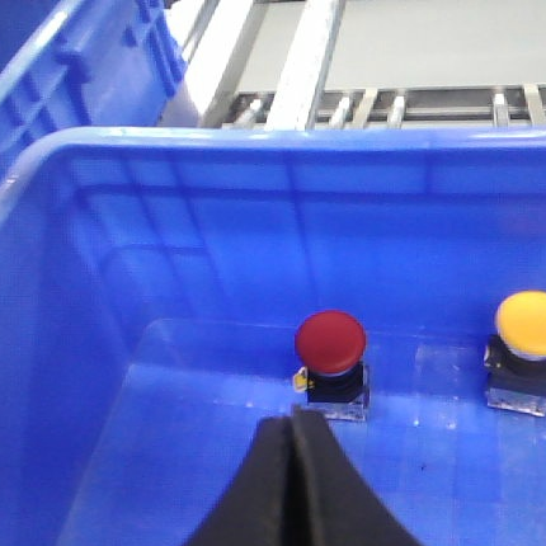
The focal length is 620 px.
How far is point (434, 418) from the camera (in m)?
0.364
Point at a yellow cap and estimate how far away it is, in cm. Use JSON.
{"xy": [536, 324], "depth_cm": 30.6}
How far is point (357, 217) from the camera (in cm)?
32.6
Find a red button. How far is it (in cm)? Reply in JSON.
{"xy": [330, 339], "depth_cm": 32.2}
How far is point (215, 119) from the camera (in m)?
0.587
